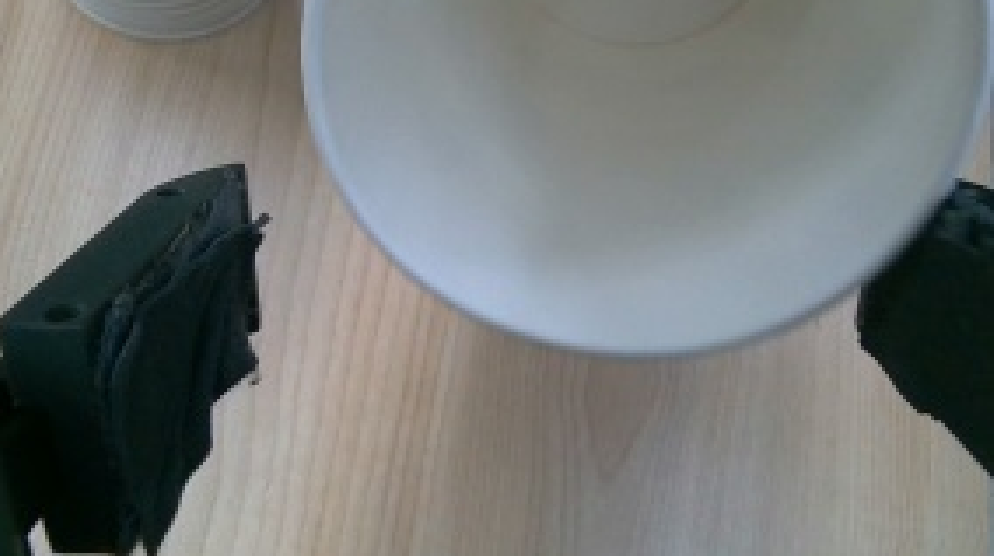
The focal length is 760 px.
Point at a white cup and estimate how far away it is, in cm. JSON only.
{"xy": [649, 26], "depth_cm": 14.0}
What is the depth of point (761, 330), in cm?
9.7
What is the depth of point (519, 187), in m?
0.118
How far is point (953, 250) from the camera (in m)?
0.082
